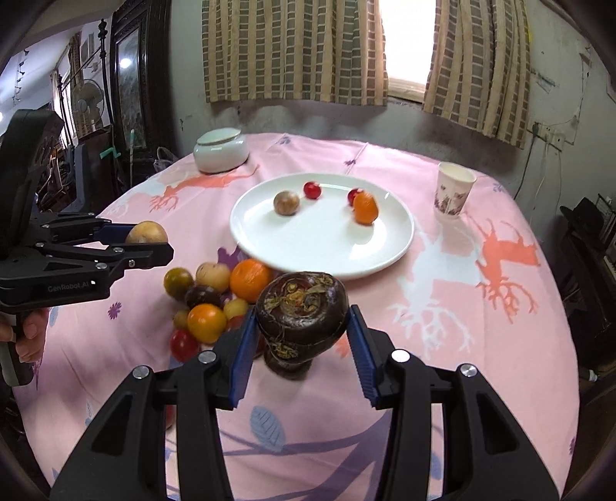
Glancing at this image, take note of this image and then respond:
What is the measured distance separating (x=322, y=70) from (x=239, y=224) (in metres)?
0.76

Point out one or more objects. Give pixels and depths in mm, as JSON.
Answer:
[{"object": "dark chestnut", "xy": [301, 310], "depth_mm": 104}]

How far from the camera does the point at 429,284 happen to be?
26.2cm

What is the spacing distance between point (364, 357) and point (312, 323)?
0.03 meters

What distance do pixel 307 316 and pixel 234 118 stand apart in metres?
1.34

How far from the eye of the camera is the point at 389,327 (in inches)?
8.87

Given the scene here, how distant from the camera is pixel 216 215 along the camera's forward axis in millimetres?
376

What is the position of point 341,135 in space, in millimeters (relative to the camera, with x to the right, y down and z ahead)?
(174, -548, 1015)

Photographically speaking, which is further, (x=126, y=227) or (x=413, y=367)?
(x=126, y=227)

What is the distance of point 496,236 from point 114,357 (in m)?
0.58

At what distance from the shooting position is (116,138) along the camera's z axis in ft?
3.91

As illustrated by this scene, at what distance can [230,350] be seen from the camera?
0.262 ft

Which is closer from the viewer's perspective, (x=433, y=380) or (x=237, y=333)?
(x=433, y=380)

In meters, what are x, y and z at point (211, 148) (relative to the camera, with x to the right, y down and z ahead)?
(-0.211, -0.233, 0.470)

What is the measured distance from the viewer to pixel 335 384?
186mm

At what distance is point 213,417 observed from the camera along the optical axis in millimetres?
51

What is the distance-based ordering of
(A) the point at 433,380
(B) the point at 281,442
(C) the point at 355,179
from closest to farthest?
1. (A) the point at 433,380
2. (B) the point at 281,442
3. (C) the point at 355,179

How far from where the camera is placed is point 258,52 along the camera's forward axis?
0.82m
